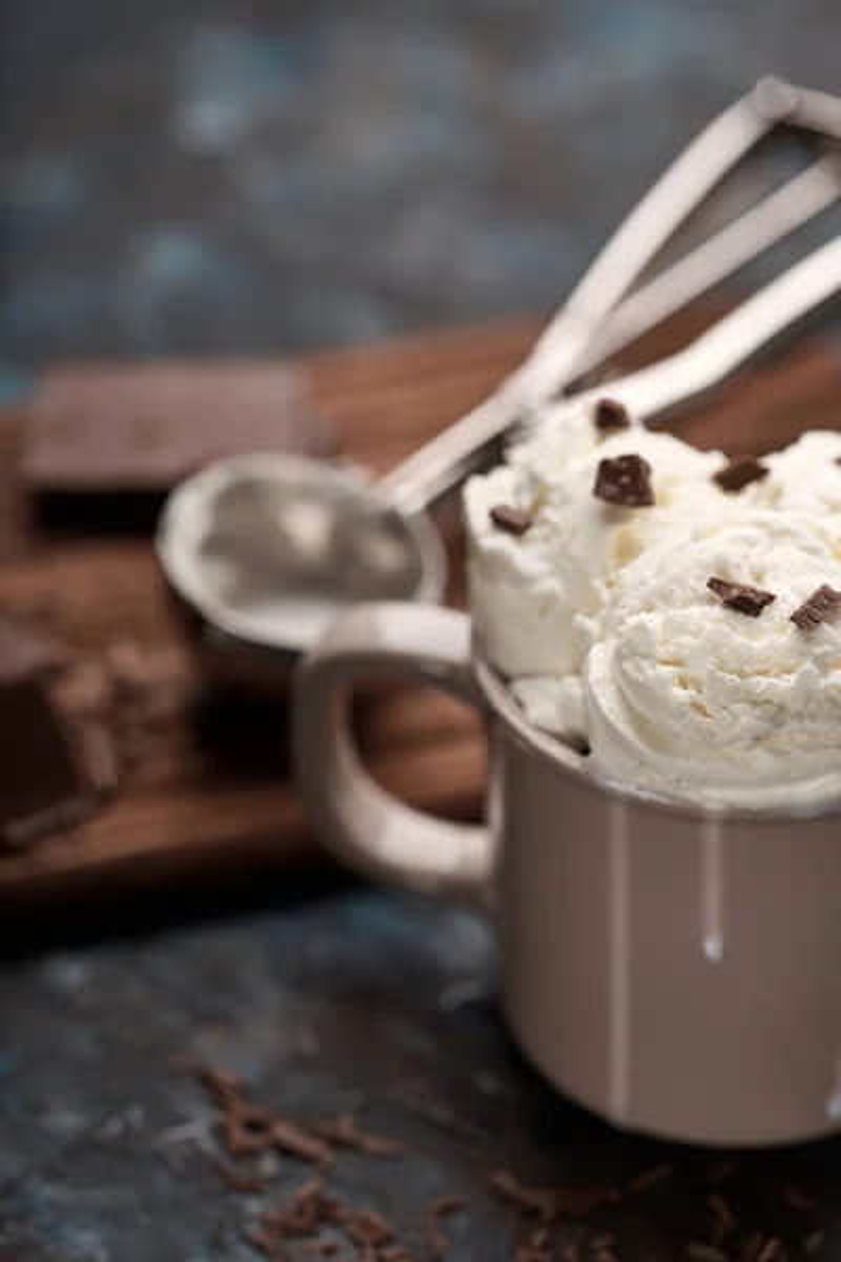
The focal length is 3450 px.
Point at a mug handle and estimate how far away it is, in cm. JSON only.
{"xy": [339, 760], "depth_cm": 63.2}
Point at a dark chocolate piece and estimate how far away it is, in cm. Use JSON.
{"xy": [160, 423], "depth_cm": 76.0}
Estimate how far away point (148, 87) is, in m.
0.960
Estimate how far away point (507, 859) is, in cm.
60.4
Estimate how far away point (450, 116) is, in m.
0.941
